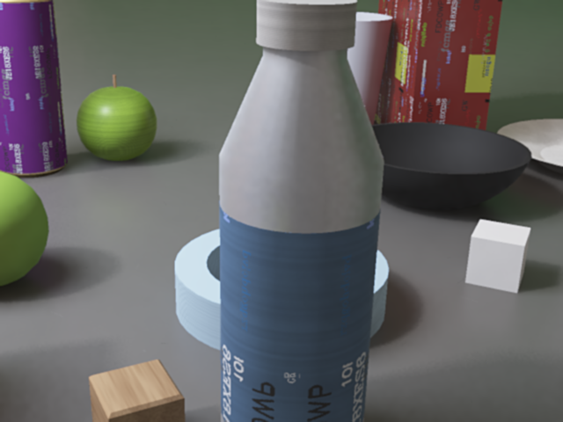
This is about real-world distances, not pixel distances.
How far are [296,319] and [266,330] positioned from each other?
0.035 feet

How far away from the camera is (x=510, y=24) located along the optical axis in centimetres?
160.0

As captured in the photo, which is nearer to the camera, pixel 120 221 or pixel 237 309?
pixel 237 309

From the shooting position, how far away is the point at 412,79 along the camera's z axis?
1.975 ft

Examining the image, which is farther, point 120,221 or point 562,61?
point 562,61

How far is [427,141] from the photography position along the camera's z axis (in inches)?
22.78

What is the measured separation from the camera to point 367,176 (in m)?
0.22

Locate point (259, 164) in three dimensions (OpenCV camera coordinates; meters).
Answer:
(-0.007, -0.014, 0.214)

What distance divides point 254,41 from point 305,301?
107.9cm

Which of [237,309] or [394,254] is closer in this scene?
[237,309]

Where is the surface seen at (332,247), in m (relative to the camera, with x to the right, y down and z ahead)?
(0.015, 0.011, 0.219)

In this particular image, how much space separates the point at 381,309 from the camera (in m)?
0.35

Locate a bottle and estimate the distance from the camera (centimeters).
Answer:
(299, 225), 21.5 centimeters

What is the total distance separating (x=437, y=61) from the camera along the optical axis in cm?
58.9

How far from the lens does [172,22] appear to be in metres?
1.48

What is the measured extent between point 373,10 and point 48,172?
1393 millimetres

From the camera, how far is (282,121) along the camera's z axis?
211mm

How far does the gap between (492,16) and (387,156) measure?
142 millimetres
